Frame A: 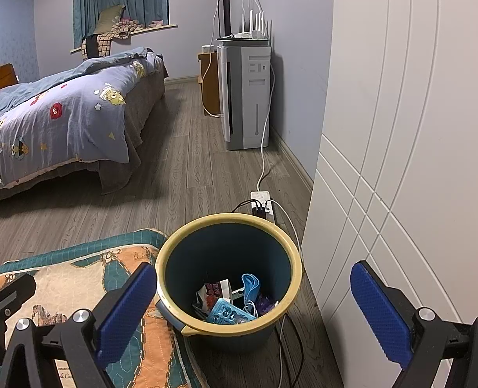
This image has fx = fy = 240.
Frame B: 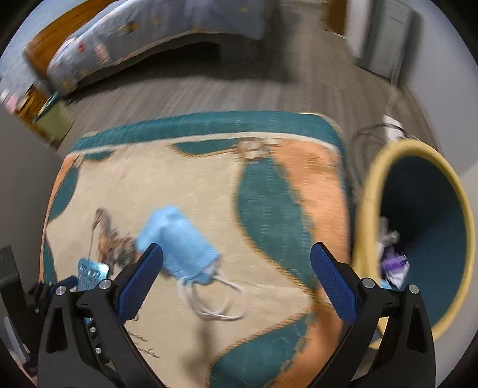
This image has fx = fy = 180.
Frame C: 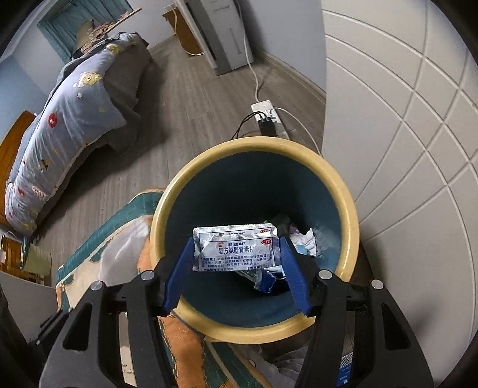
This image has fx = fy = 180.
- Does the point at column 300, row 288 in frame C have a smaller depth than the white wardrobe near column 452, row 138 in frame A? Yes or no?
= Yes
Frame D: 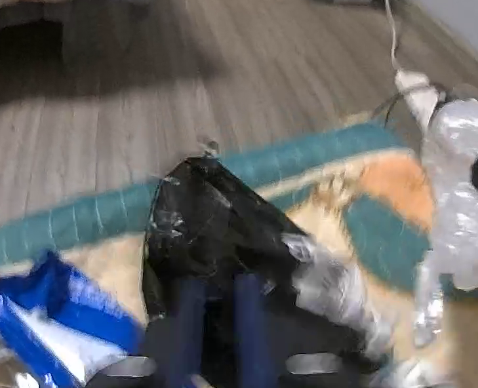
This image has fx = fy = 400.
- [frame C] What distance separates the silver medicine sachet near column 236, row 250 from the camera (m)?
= 0.113
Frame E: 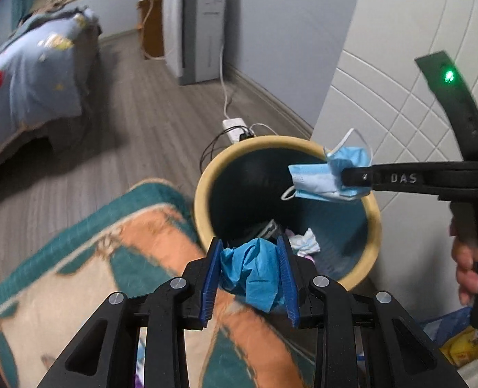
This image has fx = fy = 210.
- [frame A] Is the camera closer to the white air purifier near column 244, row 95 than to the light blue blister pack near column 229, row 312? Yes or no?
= No
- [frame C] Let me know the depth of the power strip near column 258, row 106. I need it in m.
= 0.617
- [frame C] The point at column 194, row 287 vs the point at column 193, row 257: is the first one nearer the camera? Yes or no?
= No
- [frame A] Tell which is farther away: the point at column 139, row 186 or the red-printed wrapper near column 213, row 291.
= point at column 139, row 186
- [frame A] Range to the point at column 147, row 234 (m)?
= 0.506
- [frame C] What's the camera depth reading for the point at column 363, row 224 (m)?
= 0.329
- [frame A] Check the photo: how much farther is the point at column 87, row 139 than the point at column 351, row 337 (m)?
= 0.464
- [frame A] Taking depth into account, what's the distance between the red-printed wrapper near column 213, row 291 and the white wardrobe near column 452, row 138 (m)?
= 0.507
